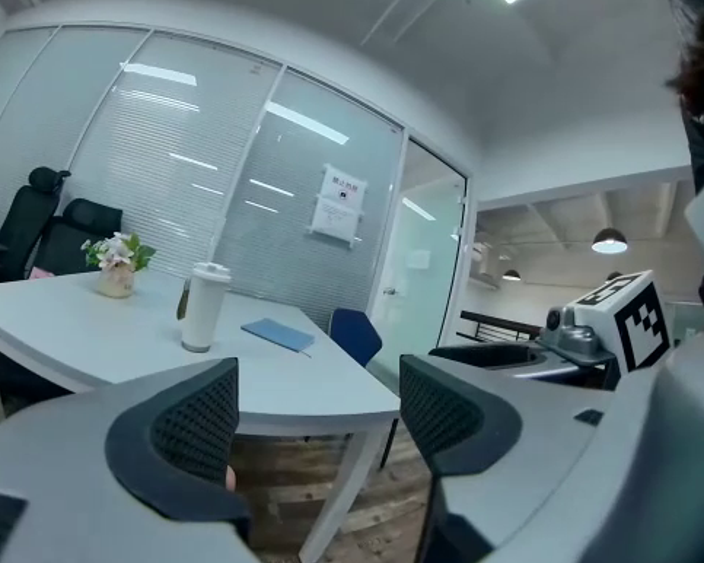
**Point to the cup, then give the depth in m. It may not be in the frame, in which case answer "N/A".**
[201, 307], 0.41 m

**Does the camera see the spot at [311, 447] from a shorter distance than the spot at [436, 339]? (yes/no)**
Yes

